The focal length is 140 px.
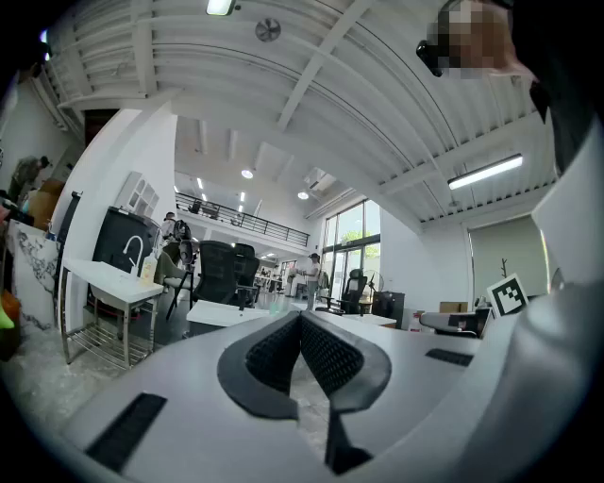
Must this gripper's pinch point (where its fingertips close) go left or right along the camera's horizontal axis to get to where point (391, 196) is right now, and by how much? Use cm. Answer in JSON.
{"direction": "right", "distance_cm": 169.1}

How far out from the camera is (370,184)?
212.9 cm

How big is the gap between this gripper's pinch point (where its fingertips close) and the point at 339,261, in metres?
5.994

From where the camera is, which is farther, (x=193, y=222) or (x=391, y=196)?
(x=193, y=222)

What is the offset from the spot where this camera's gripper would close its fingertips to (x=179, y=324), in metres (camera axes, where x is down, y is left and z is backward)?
(0.863, 1.321, -1.056)

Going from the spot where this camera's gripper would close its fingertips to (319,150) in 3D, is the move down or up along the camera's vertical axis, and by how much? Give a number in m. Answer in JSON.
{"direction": "up", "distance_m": 1.266}

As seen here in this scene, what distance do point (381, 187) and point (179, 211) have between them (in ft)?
22.115

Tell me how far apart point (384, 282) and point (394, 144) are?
3.435 m

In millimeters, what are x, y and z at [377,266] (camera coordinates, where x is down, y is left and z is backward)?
(772, -2485, -4132)

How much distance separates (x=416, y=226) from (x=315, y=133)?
3.073m

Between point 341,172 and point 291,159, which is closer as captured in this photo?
point 341,172

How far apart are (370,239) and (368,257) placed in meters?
0.623

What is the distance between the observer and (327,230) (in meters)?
6.979

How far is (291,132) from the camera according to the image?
149.7cm

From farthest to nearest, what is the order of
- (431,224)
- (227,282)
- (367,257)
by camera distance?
(367,257) → (431,224) → (227,282)

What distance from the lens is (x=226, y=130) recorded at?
4.195m

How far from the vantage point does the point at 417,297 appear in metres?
2.694

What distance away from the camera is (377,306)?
115.78 inches

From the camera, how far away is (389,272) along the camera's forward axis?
3539mm

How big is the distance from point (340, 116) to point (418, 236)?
132.64 inches

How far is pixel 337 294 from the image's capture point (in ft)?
17.753

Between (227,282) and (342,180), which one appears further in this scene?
(342,180)

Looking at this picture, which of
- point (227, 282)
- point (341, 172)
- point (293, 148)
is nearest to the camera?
point (227, 282)

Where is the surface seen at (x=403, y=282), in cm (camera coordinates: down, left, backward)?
(104.0, -267.4, -311.3)

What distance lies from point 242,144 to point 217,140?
1.087m

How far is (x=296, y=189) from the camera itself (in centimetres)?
660.7

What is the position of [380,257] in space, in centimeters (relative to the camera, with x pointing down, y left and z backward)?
(44.8, -243.5, -390.3)
